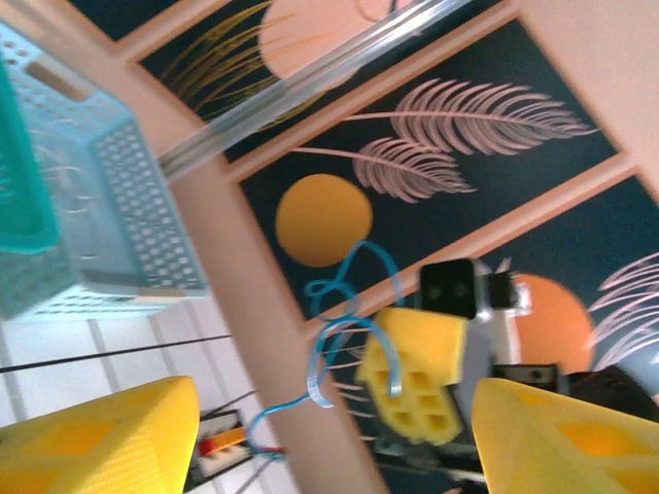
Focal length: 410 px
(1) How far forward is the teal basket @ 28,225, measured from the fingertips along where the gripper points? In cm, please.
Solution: Approx. 17.9 centimeters.
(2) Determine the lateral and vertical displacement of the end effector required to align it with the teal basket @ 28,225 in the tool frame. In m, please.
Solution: Go 0.203 meters left and 0.034 meters down.
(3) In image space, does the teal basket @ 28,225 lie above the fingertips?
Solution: Yes.
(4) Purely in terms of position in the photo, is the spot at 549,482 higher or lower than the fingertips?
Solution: In the photo, the spot at 549,482 appears lower than the fingertips.
